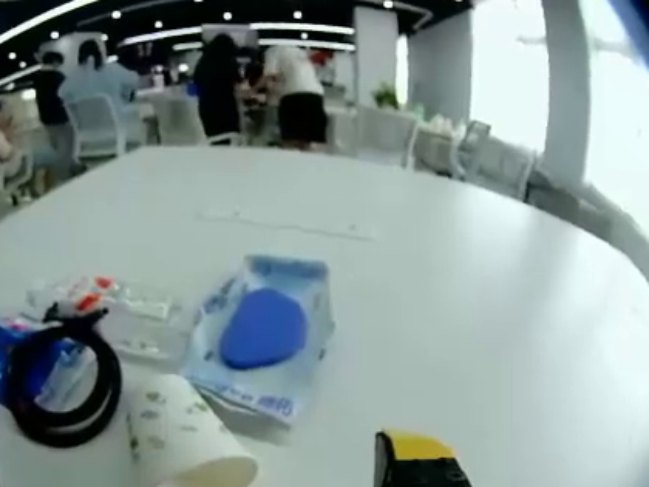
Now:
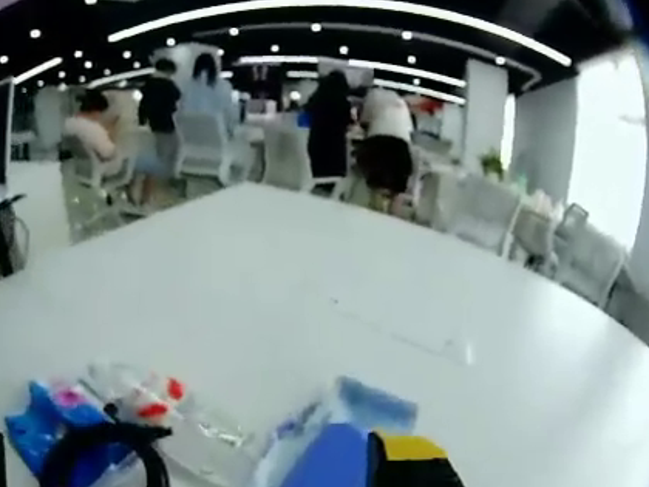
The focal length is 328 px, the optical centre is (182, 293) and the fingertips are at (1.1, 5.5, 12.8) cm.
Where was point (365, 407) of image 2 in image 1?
[279, 274]
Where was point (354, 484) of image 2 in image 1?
[290, 330]
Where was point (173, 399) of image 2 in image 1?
[103, 288]
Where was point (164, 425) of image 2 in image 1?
[100, 308]
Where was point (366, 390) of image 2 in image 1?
[277, 260]
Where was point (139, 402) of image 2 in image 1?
[75, 298]
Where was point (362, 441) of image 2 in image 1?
[286, 300]
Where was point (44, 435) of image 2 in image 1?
out of view
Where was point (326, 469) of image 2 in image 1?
[259, 322]
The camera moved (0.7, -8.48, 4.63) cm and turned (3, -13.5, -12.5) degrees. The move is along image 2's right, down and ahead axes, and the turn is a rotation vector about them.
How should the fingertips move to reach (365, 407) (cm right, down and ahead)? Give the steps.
Same point in image 1: (279, 274)
Lens distortion: too large to triangulate
Estimated depth ≈ 27.7 cm
Right of the camera ≈ 18.2 cm
Down from the camera ≈ 11.3 cm
Offset = (right, down, depth) - fingertips = (18.2, 11.3, 27.7) - (1.1, 5.5, 12.8) = (17.1, 5.8, 14.9) cm
Is that point where the fingertips would close? no
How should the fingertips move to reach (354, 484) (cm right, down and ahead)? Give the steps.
Same point in image 1: (290, 330)
Lens distortion: too large to triangulate
Estimated depth ≈ 21.1 cm
Right of the camera ≈ 14.3 cm
Down from the camera ≈ 15.8 cm
Offset = (right, down, depth) - fingertips = (14.3, 15.8, 21.1) - (1.1, 5.5, 12.8) = (13.2, 10.3, 8.3) cm
Is that point where the fingertips would close? no
